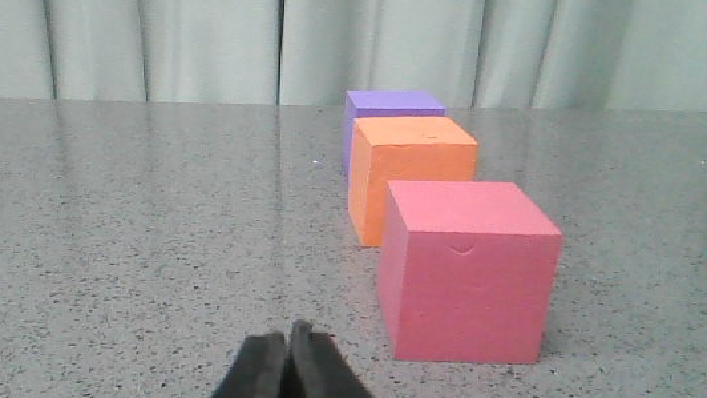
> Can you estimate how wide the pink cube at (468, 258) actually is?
Around 7.6 cm.
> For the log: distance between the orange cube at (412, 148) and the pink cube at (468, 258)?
Around 11.5 cm.
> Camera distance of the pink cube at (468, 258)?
Around 25.3 cm.
